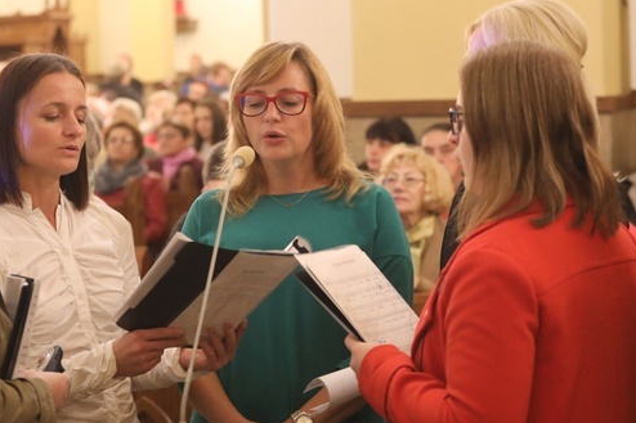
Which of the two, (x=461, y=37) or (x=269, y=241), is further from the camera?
(x=461, y=37)

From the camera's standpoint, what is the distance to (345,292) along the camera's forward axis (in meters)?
2.27

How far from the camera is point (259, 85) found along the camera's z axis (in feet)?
9.21

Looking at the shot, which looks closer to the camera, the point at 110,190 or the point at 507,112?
the point at 507,112

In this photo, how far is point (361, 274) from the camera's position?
2318 mm

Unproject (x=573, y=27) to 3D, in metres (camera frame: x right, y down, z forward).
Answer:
(0.55, -0.40, 2.69)

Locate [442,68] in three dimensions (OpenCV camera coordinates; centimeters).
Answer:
(69, -79, 693)

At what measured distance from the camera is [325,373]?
2.71m

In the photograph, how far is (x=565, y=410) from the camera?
6.76 feet

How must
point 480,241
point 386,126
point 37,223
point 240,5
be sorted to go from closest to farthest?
1. point 480,241
2. point 37,223
3. point 386,126
4. point 240,5

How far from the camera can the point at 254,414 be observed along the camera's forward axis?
275 cm

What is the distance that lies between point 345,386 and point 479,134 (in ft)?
2.16

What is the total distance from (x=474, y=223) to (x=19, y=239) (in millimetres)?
1009

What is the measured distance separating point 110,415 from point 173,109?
28.3 feet

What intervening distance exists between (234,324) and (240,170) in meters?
0.44

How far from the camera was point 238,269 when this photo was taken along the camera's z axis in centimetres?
234

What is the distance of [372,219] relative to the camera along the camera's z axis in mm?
2767

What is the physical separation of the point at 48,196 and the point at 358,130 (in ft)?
14.6

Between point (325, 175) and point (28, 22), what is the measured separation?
57.1 feet

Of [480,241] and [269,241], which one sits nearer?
[480,241]

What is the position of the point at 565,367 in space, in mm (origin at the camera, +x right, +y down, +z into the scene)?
(406, 255, 2046)

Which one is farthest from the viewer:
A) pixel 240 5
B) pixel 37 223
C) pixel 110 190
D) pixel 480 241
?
pixel 240 5

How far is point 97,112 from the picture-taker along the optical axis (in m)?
11.2
